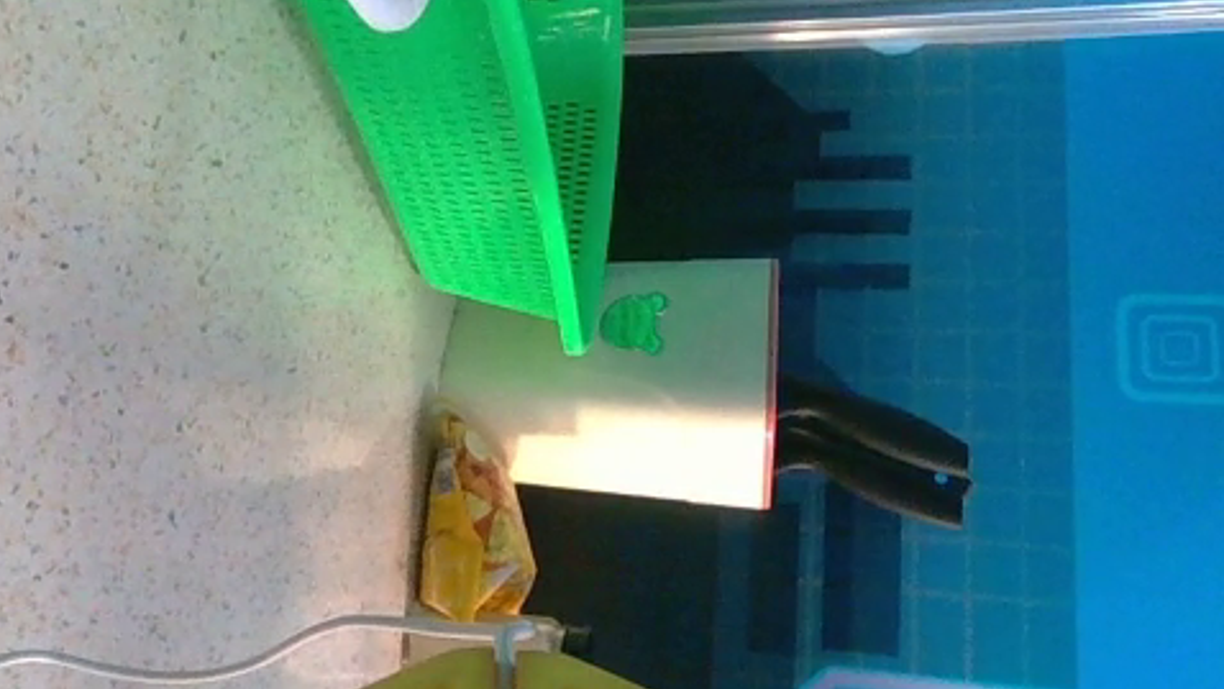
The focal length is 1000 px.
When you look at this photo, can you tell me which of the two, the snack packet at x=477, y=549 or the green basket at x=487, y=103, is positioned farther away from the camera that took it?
Of the snack packet at x=477, y=549 and the green basket at x=487, y=103, the one sitting further away is the snack packet.
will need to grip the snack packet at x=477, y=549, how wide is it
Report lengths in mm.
The span of the snack packet at x=477, y=549 from edge to edge is 55 mm.
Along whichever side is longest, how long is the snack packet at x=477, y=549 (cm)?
The longest measurement of the snack packet at x=477, y=549 is around 10.8 cm.
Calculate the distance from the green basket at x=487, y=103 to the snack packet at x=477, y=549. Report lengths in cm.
In the real scene, the green basket at x=487, y=103 and the snack packet at x=477, y=549 are separated by 26.9 cm, point to point.
